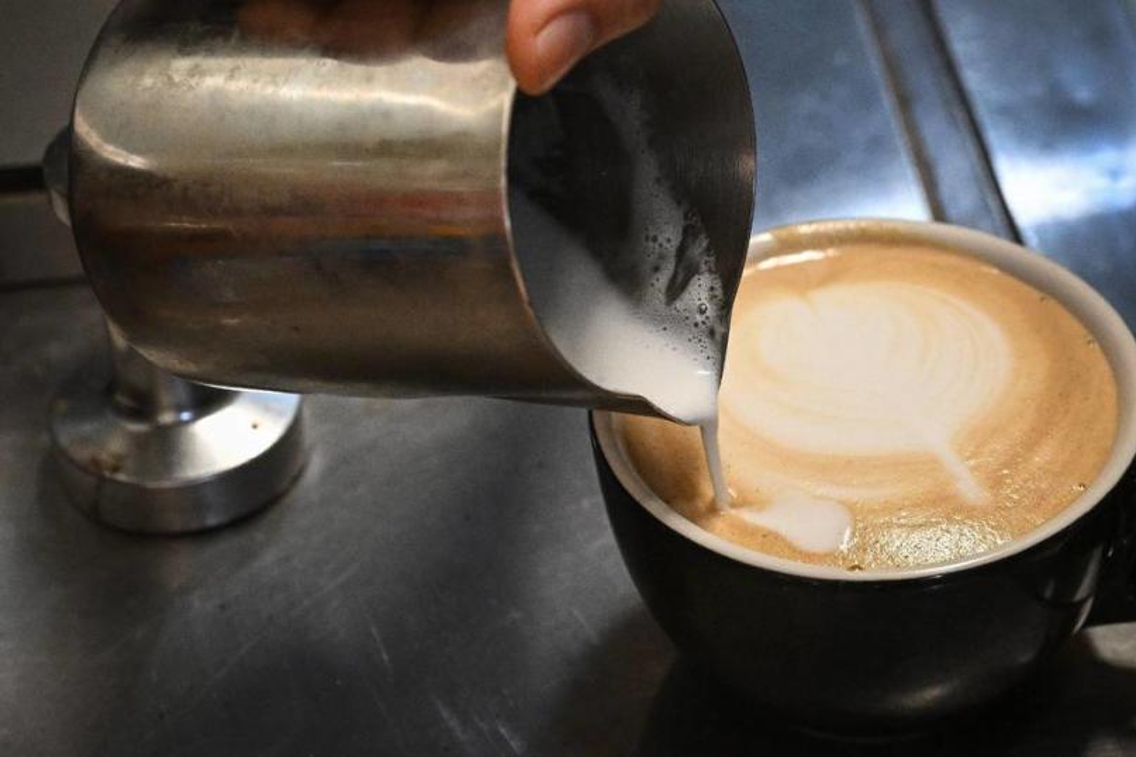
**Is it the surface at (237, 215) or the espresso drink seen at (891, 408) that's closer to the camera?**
The surface at (237, 215).

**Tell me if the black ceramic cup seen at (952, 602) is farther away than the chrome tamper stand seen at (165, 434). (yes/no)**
No.

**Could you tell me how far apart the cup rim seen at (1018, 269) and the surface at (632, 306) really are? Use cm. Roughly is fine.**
10 centimetres.

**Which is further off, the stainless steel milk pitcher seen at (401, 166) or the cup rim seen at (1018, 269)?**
The cup rim.

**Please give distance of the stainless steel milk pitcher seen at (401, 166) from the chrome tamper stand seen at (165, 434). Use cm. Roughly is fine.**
16 centimetres.

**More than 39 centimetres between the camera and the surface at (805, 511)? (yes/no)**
Yes.

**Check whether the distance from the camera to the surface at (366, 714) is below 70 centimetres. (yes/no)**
Yes.

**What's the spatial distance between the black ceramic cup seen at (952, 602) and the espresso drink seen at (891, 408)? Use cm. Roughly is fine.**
7 centimetres.

